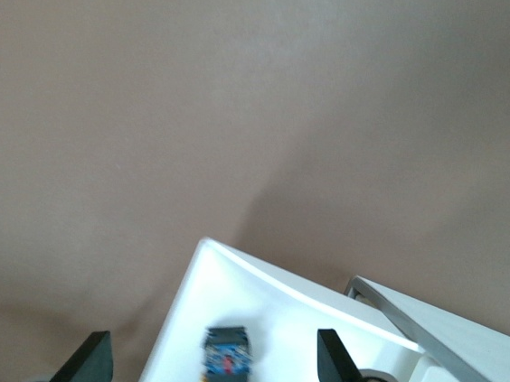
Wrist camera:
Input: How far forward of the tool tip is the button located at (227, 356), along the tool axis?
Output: 11.1 cm
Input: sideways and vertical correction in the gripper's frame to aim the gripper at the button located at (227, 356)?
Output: right: 0.4 cm; down: 7.3 cm
